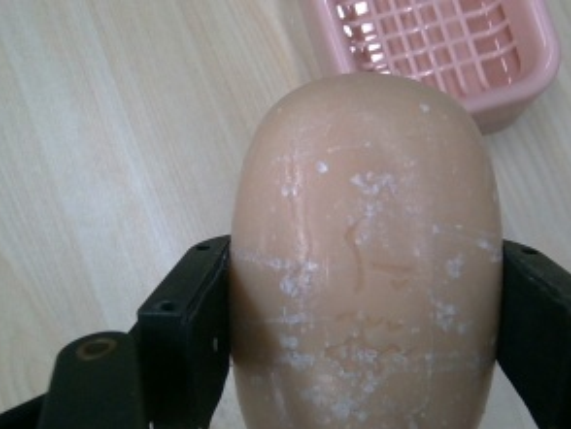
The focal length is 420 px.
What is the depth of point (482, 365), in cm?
7.6
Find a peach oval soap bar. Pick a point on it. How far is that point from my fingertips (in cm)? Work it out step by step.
Where the fingertips would meet: pixel (351, 257), depth ≈ 11.2 cm
Peach oval soap bar: pixel (366, 247), depth ≈ 6.8 cm
Forward = object depth − fingertip depth = 6.8 − 11.2 = -4.4 cm
Right of the fingertips ≈ -0.1 cm
Down from the fingertips ≈ -0.4 cm
Distance = √(forward² + right² + down²) = √((-4.4)² + (-0.1)² + (-0.4)²) = 4.4 cm
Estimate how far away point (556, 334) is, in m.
0.067
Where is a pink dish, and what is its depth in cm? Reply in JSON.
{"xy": [474, 47], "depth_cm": 17.8}
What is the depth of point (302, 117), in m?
0.073
